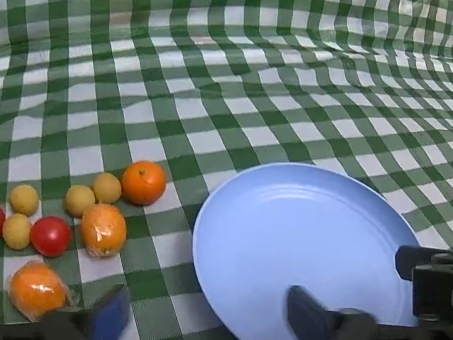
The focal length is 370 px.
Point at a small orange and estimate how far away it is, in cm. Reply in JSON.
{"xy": [103, 226], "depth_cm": 26.3}
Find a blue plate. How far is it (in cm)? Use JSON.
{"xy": [276, 226], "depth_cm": 31.0}
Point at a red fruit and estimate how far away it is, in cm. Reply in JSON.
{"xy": [50, 233], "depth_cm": 25.7}
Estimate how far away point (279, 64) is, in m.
0.502
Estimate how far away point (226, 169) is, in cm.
35.4
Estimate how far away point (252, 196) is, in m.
0.321
